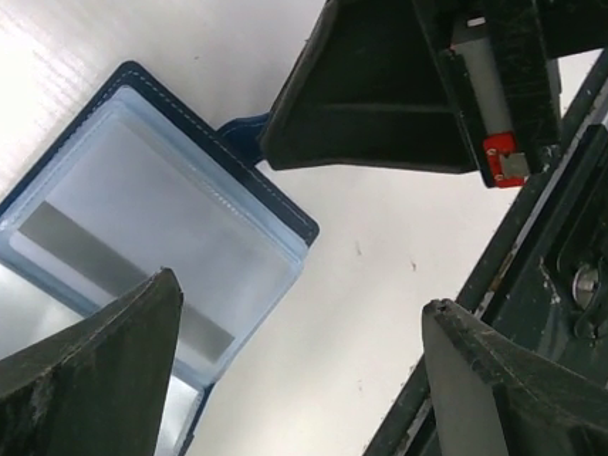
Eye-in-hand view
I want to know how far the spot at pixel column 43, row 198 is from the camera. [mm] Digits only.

186

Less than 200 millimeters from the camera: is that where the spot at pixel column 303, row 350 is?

No

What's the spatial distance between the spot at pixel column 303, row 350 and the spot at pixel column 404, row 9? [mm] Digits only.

157

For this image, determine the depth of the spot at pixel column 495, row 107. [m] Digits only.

0.132

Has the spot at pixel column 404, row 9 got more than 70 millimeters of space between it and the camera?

Yes

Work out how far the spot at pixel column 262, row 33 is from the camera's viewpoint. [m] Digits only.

0.236

